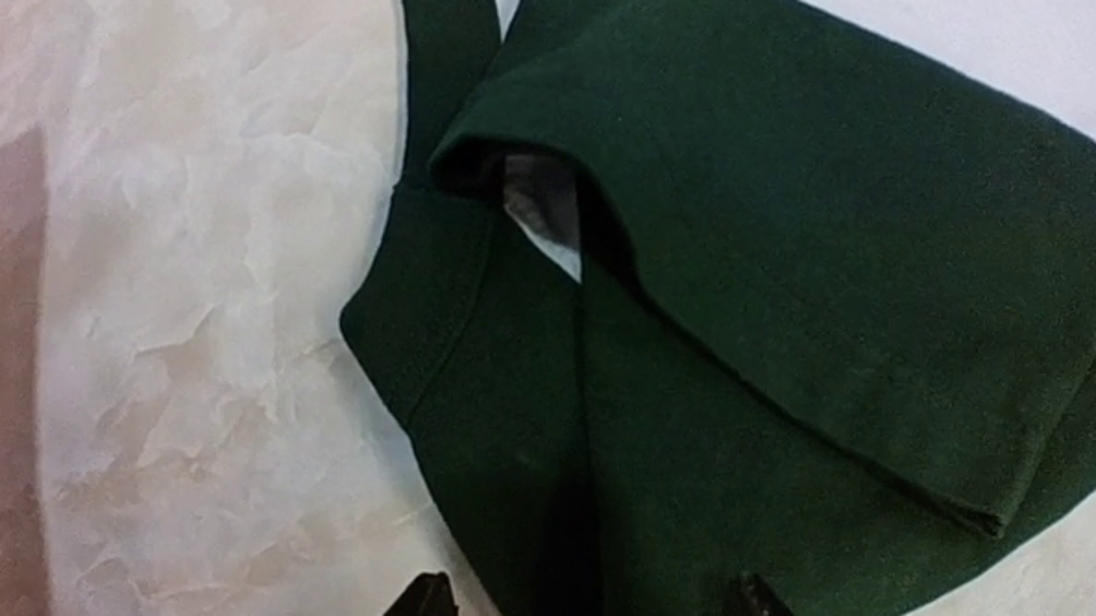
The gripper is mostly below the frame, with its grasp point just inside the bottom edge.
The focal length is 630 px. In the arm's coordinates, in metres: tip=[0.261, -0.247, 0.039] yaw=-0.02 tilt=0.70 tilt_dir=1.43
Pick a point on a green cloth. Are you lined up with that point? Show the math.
Green cloth: pixel (843, 357)
Spot straight below the gripper: (573, 572)
Gap right in the image ≈ 0.059 m
Gap up in the image ≈ 0.045 m
Image right, in the arm's axes = (cos(yaw), sin(yaw)) = (cos(-0.02), sin(-0.02)) = (1.000, -0.020)
Image up, in the arm's axes = (-sin(yaw), cos(yaw)) = (0.020, 1.000)
Move = gap right · image right + gap up · image up = 0.059 · (1.000, -0.020) + 0.045 · (0.020, 1.000) = (0.060, 0.044) m
Goal = tip + move = (0.261, -0.247) + (0.060, 0.044) = (0.321, -0.203) m
Length of the move = √(0.060² + 0.044²) = 0.074 m
Lined up (within 0.02 m)? 0.074 ≥ 0.02, so no
